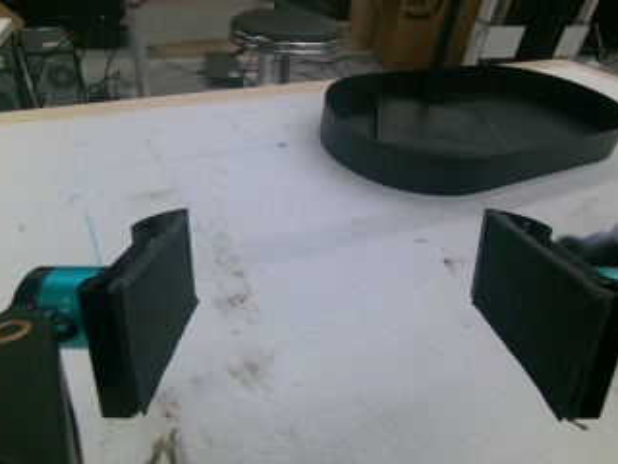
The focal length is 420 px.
What is the depth value of pixel (26, 99)? Answer in centimetres. Digits only.
=> 123.8
depth check: pixel (105, 240) vs pixel (408, 20), which is farther
=> pixel (408, 20)
Pixel (477, 186) or pixel (232, 122), farther from camera?
=> pixel (232, 122)
Quick one: depth of pixel (39, 217)? Answer in centimetres. Digits only.
=> 23.0
How long would a straight line from pixel (352, 62) to pixel (232, 122) be? Answer in centimetres. Digits only.
=> 247.8
